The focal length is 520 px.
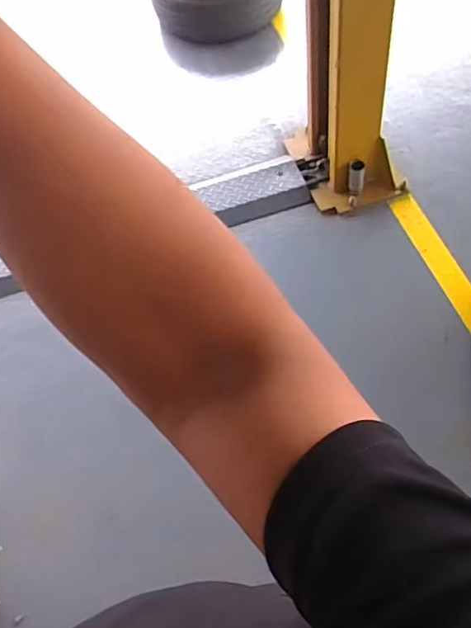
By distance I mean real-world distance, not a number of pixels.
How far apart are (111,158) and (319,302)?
1.766 metres

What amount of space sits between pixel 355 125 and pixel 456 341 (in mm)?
831

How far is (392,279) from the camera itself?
183.7 centimetres

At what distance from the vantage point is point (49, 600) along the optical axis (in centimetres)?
143.1

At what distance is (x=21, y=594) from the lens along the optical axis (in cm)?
144.6

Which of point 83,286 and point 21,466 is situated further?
point 21,466

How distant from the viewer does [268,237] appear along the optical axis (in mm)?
2018

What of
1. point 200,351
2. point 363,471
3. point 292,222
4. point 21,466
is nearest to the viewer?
point 363,471

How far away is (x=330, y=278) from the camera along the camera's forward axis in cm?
193.9

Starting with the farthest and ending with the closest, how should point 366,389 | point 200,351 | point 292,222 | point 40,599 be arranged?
1. point 292,222
2. point 366,389
3. point 40,599
4. point 200,351

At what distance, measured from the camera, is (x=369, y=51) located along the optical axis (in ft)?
5.184

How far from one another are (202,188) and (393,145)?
2.903ft

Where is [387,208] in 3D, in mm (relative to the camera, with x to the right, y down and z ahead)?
(601, -409, 1996)

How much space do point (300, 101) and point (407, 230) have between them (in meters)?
1.018

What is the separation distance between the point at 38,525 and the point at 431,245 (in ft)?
5.157

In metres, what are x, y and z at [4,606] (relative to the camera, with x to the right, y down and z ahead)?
(-0.624, 0.803, 1.440)

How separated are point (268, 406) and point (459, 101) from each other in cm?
245.6

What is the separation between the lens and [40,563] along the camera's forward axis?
4.818 ft

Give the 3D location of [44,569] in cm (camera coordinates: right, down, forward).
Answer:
(-52.3, 71.6, 146.1)

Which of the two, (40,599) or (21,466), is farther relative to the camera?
(21,466)

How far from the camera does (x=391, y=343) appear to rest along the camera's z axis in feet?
5.810

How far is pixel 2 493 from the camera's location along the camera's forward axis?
1.597 m

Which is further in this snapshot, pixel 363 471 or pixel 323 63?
pixel 323 63
